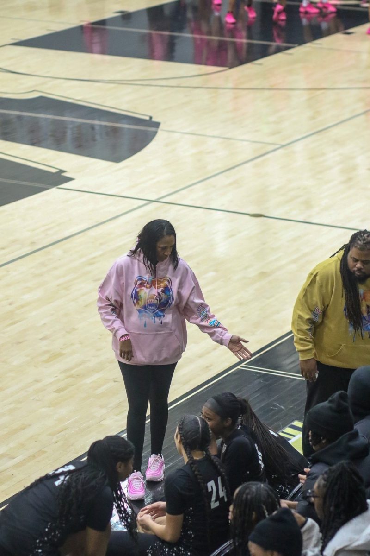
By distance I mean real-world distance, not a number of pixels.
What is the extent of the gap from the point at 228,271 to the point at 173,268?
6.01 meters

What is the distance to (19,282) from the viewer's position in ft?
48.5

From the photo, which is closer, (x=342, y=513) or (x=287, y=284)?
(x=342, y=513)

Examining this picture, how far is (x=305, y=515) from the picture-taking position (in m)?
6.71

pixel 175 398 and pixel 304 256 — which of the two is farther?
pixel 304 256

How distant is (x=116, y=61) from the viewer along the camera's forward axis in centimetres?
2955

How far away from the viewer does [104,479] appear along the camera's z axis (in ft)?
22.0

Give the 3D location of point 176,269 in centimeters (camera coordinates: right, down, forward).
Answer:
(-4, -4, 914)

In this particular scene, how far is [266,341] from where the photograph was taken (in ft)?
42.2

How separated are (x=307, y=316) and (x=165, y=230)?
0.79 meters

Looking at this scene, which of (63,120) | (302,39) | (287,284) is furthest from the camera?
(302,39)

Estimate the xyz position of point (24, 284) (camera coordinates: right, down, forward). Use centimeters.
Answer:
(-126, 5, 1470)

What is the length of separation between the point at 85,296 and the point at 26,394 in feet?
9.15

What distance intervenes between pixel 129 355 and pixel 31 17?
28400mm

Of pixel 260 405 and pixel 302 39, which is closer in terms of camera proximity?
pixel 260 405

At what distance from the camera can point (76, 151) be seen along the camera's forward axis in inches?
838

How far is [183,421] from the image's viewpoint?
7.12m

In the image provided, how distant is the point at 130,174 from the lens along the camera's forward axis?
19797mm

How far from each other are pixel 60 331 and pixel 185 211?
4.76 meters

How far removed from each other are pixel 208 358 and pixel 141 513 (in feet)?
15.3

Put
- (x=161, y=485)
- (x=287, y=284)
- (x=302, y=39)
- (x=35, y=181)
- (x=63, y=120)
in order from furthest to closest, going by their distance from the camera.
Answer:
(x=302, y=39) → (x=63, y=120) → (x=35, y=181) → (x=287, y=284) → (x=161, y=485)

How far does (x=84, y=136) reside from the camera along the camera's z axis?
73.0 ft

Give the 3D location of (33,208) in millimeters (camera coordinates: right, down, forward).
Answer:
(-1451, -667, 17937)
